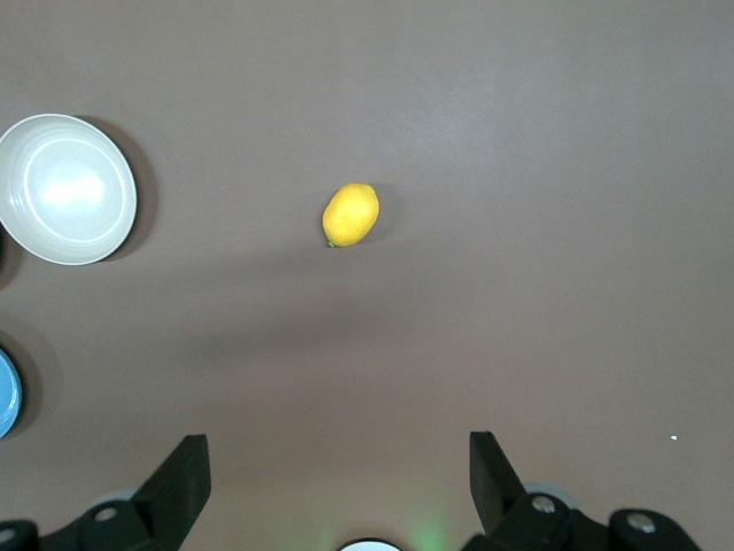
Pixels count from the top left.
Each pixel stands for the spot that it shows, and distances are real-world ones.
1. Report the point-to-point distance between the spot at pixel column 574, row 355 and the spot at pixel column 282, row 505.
50.9 centimeters
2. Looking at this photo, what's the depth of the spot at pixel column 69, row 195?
60.8 centimeters
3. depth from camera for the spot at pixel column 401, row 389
65.9 centimeters
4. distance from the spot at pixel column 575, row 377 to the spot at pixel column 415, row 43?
51.2 centimeters
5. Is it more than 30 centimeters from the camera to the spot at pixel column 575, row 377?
yes
